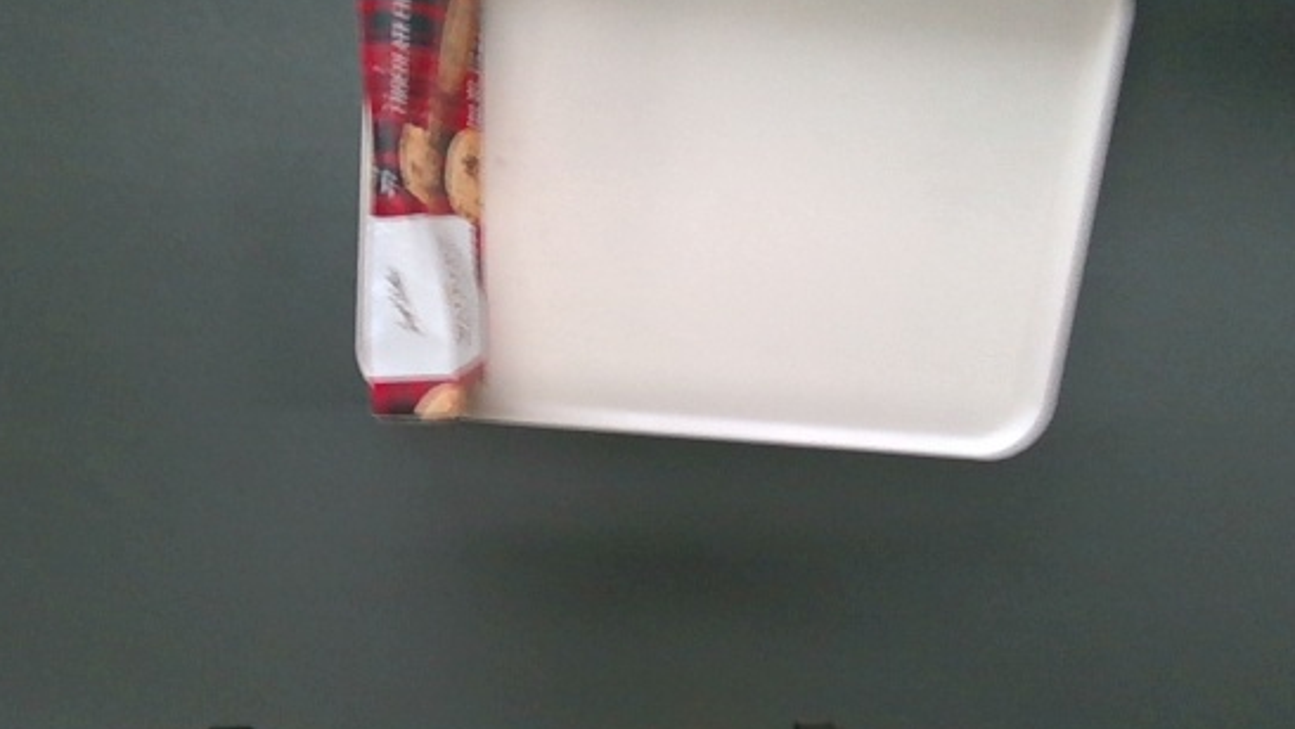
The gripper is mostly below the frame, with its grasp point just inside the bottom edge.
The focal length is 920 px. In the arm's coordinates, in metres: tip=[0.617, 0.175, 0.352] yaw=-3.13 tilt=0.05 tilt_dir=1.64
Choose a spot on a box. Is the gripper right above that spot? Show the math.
Box: at (420, 138)
Spot straight below the gripper: (558, 392)
Offset right in the picture ≈ -0.058 m
Offset up in the picture ≈ 0.127 m
Picture right, in the arm's axes = (cos(yaw), sin(yaw)) = (cos(-3.13), sin(-3.13)) = (-1.000, -0.012)
Picture up, in the arm's axes = (-sin(yaw), cos(yaw)) = (0.012, -1.000)
Move = offset right × picture right + offset up × picture up = -0.058 × (-1.000, -0.012) + 0.127 × (0.012, -1.000) = (0.060, -0.126) m
Goal = tip + move = (0.617, 0.175) + (0.060, -0.126) = (0.677, 0.049) m
Distance to move = √(0.060² + (-0.126)²) = 0.140 m
Lined up (within 0.02 m)? 0.140 ≥ 0.02, so no
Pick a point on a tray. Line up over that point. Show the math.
Tray: at (770, 162)
Spot straight below the gripper: (558, 392)
Offset right in the picture ≈ 0.111 m
Offset up in the picture ≈ 0.121 m
Picture right, in the arm's axes = (cos(yaw), sin(yaw)) = (cos(-3.13), sin(-3.13)) = (-1.000, -0.012)
Picture up, in the arm's axes = (-sin(yaw), cos(yaw)) = (0.012, -1.000)
Move = offset right × picture right + offset up × picture up = 0.111 × (-1.000, -0.012) + 0.121 × (0.012, -1.000) = (-0.110, -0.122) m
Goal = tip + move = (0.617, 0.175) + (-0.110, -0.122) = (0.507, 0.053) m
Distance to move = √((-0.110)² + (-0.122)²) = 0.164 m
Lined up already (within 0.02 m)? 0.164 ≥ 0.02, so no
